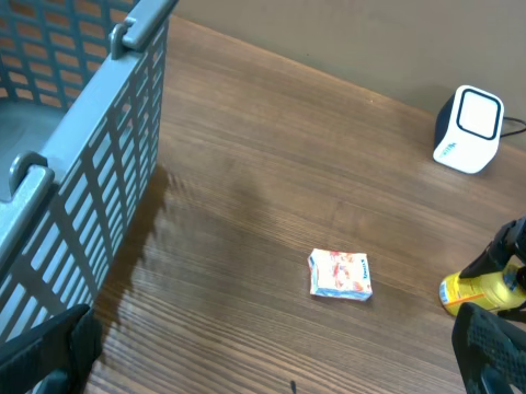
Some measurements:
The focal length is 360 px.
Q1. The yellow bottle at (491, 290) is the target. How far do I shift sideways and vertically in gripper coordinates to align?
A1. Right: 23.8 cm, then down: 19.2 cm.

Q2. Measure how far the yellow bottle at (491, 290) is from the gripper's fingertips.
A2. About 38.6 cm.

